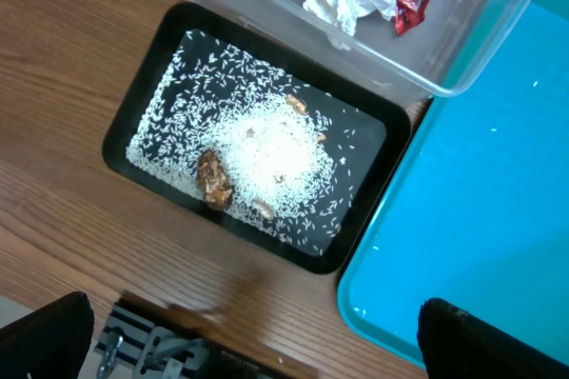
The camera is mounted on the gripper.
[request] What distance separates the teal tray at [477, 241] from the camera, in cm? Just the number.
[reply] 37.0
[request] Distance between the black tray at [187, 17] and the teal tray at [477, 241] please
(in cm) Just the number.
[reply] 39.3
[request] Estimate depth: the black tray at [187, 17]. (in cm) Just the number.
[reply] 35.3
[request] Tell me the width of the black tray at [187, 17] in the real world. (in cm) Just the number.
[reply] 19.7
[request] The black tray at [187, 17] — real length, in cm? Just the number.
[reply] 28.5
